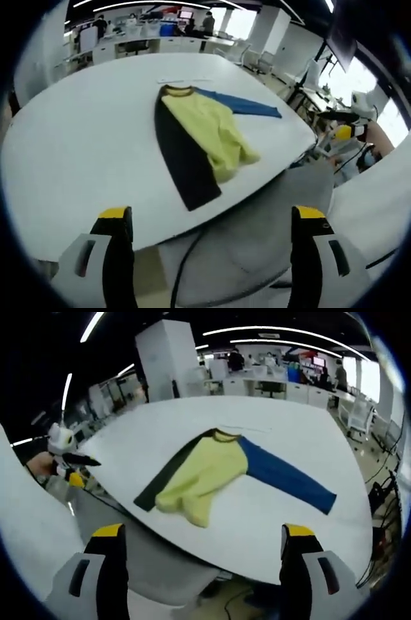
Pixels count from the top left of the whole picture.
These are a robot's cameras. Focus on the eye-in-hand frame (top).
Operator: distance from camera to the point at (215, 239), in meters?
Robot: Roughly 0.243 meters
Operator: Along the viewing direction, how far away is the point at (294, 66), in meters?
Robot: Roughly 3.421 meters
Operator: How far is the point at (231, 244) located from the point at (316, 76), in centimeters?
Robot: Roughly 112.8 centimeters
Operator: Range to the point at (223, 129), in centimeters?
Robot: Roughly 38.7 centimeters
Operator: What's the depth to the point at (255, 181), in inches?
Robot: Roughly 13.7 inches
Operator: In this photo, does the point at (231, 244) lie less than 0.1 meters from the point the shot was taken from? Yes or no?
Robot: No
